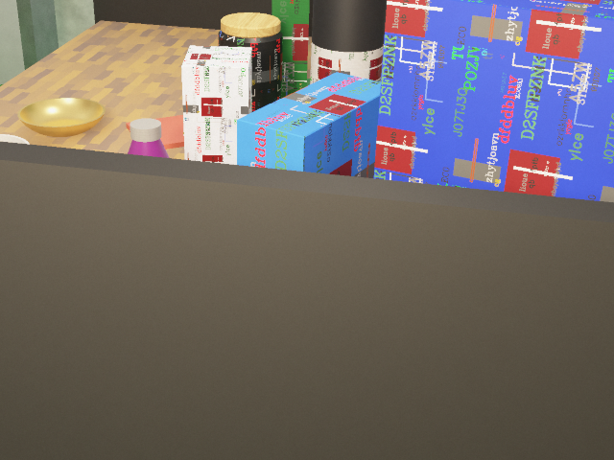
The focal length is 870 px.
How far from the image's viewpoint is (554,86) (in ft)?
2.02

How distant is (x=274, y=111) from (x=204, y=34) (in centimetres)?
98.2

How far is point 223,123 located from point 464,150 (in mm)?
312

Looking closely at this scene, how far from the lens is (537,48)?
60.8 centimetres

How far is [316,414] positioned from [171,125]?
2.752 feet

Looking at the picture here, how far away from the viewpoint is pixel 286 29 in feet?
4.16

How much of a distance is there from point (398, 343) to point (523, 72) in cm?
29.6

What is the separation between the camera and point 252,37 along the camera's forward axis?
3.846 ft

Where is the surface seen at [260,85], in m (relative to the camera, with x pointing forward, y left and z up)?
(1.201, 0.064, 0.199)

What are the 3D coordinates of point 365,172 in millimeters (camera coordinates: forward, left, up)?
(781, -52, 52)

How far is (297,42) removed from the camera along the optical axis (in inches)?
50.22

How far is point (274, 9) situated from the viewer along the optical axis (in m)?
1.25

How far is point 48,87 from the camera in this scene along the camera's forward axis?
135.0 cm

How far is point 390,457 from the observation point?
430mm

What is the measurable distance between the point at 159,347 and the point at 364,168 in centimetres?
39.1

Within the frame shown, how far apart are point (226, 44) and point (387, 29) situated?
573 mm

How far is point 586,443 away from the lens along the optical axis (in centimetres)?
40.6

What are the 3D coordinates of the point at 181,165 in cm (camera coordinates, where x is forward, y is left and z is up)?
(39.1, 5.6, 2.9)
